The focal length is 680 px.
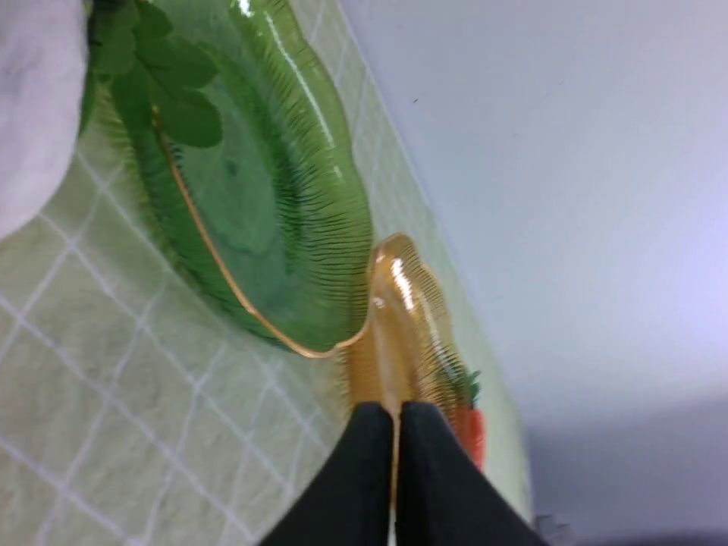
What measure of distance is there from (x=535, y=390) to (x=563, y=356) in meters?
0.10

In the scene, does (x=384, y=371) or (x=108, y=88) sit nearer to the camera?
(x=108, y=88)

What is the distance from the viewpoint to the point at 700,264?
2.988 feet

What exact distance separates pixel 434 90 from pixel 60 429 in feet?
2.10

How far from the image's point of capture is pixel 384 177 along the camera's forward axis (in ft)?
2.36

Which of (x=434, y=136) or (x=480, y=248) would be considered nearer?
(x=434, y=136)

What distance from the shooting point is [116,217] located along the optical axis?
304 millimetres

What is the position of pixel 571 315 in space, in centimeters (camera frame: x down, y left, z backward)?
(6.3, -30.9, -101.1)

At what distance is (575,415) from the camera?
3.851ft

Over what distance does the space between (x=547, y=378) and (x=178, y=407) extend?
0.90m

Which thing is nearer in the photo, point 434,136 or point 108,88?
point 108,88

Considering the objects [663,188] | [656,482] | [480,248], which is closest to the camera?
[663,188]

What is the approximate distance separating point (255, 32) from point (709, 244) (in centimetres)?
69.2

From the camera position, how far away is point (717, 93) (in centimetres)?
74.8

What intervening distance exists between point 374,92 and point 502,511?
0.72 m

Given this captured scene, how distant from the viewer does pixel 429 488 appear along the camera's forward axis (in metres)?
0.09

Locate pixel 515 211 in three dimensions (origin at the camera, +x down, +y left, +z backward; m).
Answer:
(-0.080, -0.199, -0.896)

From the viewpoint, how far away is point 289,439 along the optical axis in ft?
1.31

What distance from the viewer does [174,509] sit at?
0.972ft

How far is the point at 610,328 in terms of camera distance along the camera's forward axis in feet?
3.34

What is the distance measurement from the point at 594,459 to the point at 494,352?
37.4 cm

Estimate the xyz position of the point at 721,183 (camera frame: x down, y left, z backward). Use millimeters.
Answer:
(-109, -433, -822)

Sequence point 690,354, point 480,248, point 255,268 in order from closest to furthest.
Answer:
point 255,268 < point 480,248 < point 690,354
